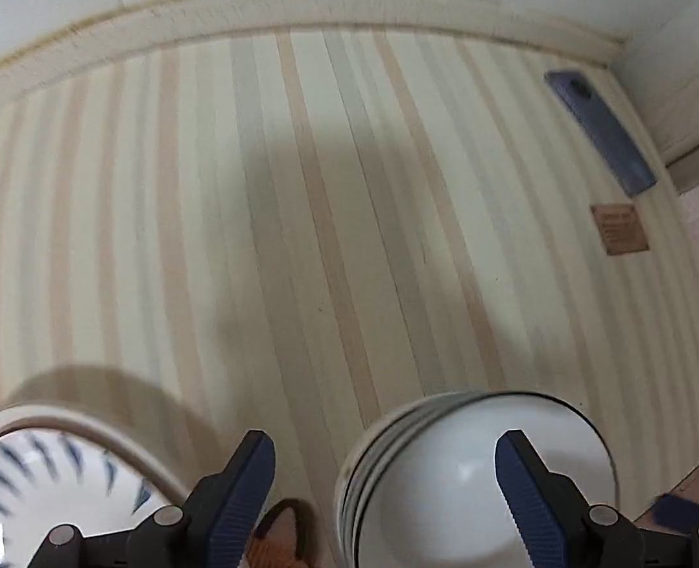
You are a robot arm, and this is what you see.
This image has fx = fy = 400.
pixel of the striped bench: <251, 214>
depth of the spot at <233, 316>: 9 in.
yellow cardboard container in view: No.
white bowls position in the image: <465, 544>
